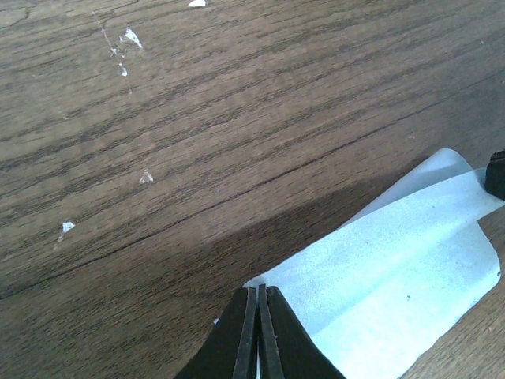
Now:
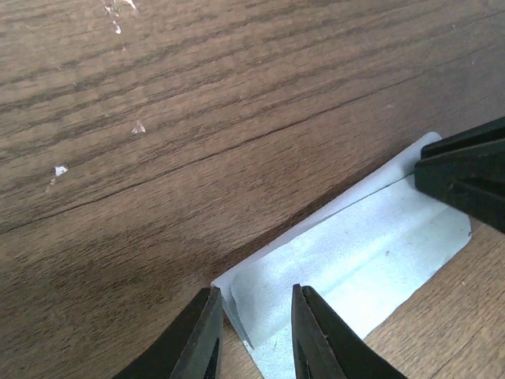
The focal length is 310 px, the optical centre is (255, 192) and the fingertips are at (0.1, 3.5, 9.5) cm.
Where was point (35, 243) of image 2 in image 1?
[44, 304]
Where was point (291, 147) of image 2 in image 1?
[305, 188]
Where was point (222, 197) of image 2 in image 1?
[232, 246]
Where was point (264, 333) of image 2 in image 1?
out of view
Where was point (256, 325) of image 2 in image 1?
out of view
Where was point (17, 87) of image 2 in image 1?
[24, 140]
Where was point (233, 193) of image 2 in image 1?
[245, 242]
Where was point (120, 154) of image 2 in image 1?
[127, 206]
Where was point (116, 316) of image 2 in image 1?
[125, 377]
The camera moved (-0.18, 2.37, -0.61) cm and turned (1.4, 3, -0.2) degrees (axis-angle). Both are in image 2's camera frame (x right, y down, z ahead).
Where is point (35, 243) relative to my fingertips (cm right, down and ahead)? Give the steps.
In image 1: (44, 304)
Lens distortion: small
Corrected for the turn = (44, 304) rotated by (-1.4, -3, 0.2) degrees = (17, 316)
Shift in y = 316 − 243 = 73 px
Pixels from centre = 316 − 192 = 124 px
Depth = (focal length × move down − pixels from centre × move ahead) ÷ shift = (310 × 2.37 − 124 × (-0.61)) ÷ 73 = (734.7 − (-75.64)) ÷ 73 = 810.34 ÷ 73 = 11.1 cm
Right of the camera = (x − centre x) × depth ÷ focal length = (35 − 255) × 11.1 ÷ 310 = -7.9 cm
Down from the camera = (y − centre y) × depth ÷ focal length = (243 − 192) × 11.1 ÷ 310 = 1.8 cm
From the fingertips = (right, down, depth) − fingertips = (-7.9, 1.8, 11.1) − (0.1, 3.5, 9.5) = (-8.0, -1.7, 1.6) cm
Between the fingers? no
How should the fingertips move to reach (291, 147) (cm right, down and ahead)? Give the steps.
In image 1: (305, 188)
Lens distortion: small
Corrected for the turn = (305, 188) rotated by (-1.4, -3, 0.2) degrees = (288, 196)
Shift in y = 196 − 147 = 49 px
Pixels from centre = 196 − 192 = 4 px
Depth = (focal length × move down − pixels from centre × move ahead) ÷ shift = (310 × 2.37 − 4 × (-0.61)) ÷ 49 = (734.7 − (-2.44)) ÷ 49 = 737.14 ÷ 49 = 15.0 cm
Right of the camera = (x − centre x) × depth ÷ focal length = (291 − 255) × 15.0 ÷ 310 = 1.7 cm
Down from the camera = (y − centre y) × depth ÷ focal length = (147 − 192) × 15.0 ÷ 310 = -2.2 cm
From the fingertips = (right, down, depth) − fingertips = (1.7, -2.2, 15.0) − (0.1, 3.5, 9.5) = (1.6, -5.7, 5.5) cm
Between the fingers? no
